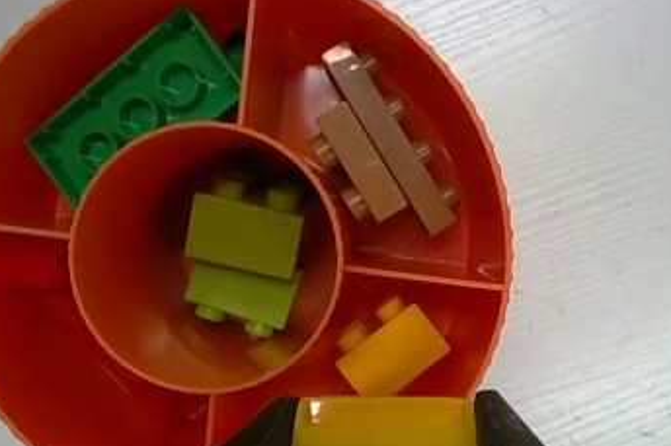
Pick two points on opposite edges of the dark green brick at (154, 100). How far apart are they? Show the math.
True span: about 6.3 cm
Endpoints: (55, 184), (220, 46)
Span in the image = sqrt((220 - 55)^2 + (184 - 46)^2) = 215 px
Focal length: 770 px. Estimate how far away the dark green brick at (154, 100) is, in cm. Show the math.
Distance = focal length * true span / span in the image = 770 * 6.3 / 215 = 22.6 cm
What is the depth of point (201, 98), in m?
0.221
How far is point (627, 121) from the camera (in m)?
0.294
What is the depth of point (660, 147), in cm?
29.6
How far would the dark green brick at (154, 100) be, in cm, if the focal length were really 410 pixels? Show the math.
Distance = focal length * true span / span in the image = 410 * 6.3 / 215 = 12.0 cm
